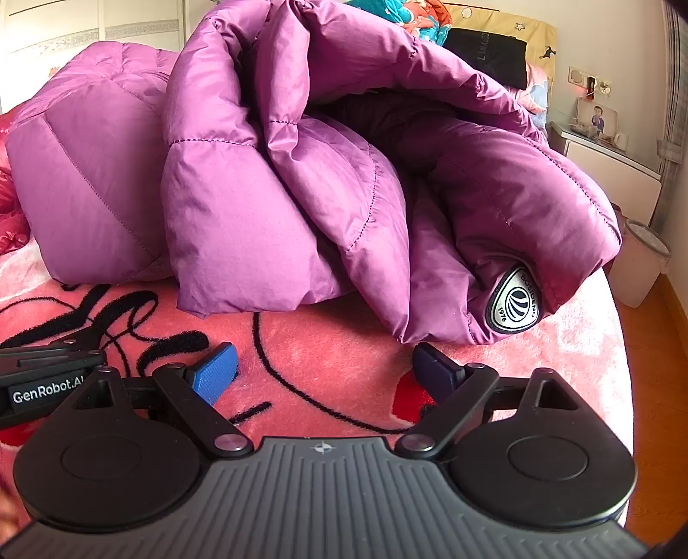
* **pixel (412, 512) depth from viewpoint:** 4.3 cm
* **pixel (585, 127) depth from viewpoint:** 103.6 cm
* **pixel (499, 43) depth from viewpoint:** 93.4 cm
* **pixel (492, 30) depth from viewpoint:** 103.6 cm
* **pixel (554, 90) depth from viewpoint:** 107.7 cm
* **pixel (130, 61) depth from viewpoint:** 25.4 cm
